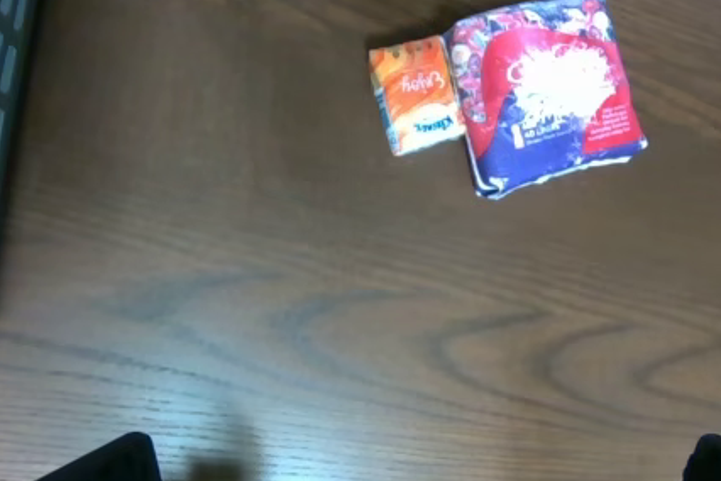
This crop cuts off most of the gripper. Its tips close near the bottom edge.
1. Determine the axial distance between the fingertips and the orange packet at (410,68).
Around 0.342 m to go.
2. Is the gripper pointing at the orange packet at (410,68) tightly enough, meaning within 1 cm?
Nope
